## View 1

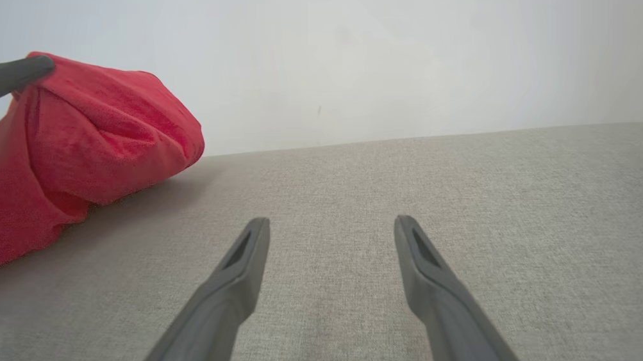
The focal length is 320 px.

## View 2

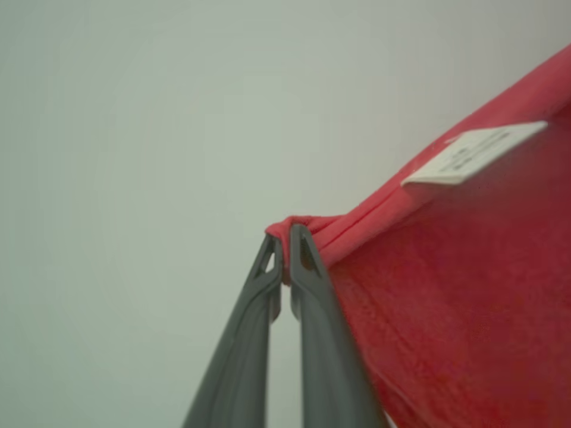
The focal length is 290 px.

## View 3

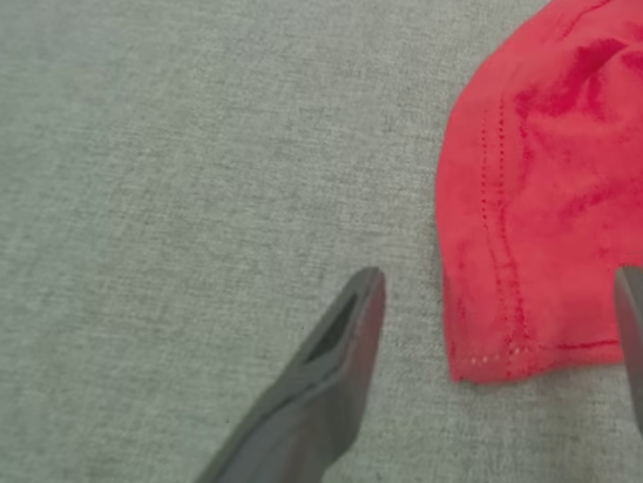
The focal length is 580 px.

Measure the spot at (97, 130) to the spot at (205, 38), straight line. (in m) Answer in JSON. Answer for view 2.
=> {"result_m": 0.165}
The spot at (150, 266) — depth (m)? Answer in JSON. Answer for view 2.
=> {"result_m": 0.316}
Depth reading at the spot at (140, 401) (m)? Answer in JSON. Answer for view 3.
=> {"result_m": 0.133}
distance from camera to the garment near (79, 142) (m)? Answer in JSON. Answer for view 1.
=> {"result_m": 0.243}
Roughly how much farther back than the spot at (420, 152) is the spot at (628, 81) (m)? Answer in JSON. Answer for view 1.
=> {"result_m": 0.105}
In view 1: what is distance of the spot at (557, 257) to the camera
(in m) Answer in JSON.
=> {"result_m": 0.177}
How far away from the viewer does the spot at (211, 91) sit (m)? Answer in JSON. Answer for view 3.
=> {"result_m": 0.191}
